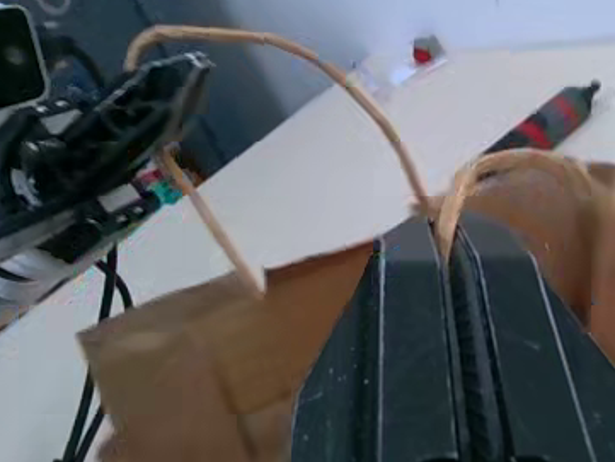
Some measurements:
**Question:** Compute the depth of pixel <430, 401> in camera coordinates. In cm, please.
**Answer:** 6.2 centimeters

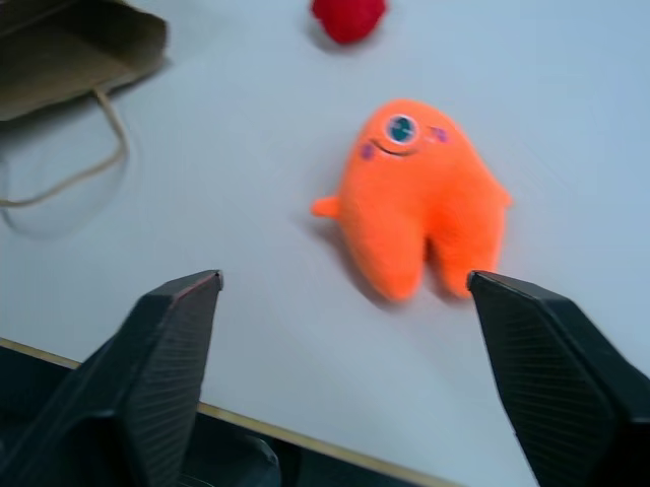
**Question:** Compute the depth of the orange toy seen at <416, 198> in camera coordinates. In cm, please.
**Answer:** 19.9 centimeters

